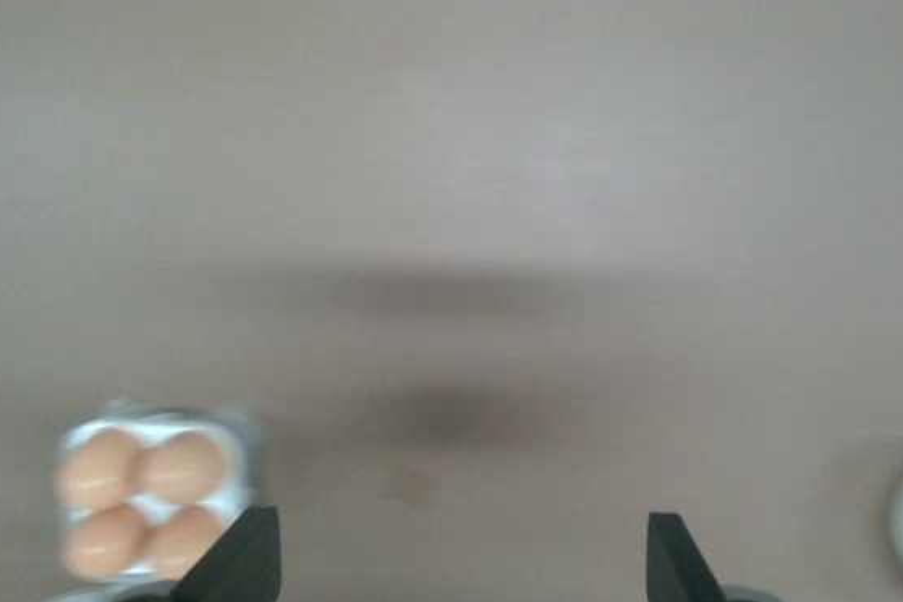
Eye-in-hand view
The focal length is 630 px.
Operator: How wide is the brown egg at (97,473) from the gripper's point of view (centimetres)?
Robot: I'd estimate 3.8 centimetres.
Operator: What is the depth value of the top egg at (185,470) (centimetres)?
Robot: That's 35.2 centimetres.
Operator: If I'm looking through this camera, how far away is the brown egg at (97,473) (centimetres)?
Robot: Roughly 34.5 centimetres from the viewpoint.
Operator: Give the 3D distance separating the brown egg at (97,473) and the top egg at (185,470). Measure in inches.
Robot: Approximately 1.8 inches.
